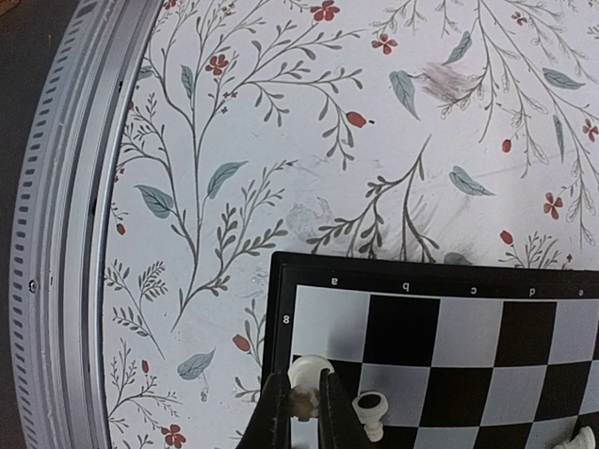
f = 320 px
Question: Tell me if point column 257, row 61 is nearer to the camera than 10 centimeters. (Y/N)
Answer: N.

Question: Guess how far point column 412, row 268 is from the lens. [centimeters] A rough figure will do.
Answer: Roughly 13 centimeters.

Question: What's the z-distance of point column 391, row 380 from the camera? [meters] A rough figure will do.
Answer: It's 0.13 meters away.

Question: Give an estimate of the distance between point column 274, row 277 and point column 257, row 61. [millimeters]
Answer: I'd say 128 millimeters.

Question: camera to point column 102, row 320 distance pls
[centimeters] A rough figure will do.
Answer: 18 centimeters or so.

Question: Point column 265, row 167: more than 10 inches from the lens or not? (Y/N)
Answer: N.

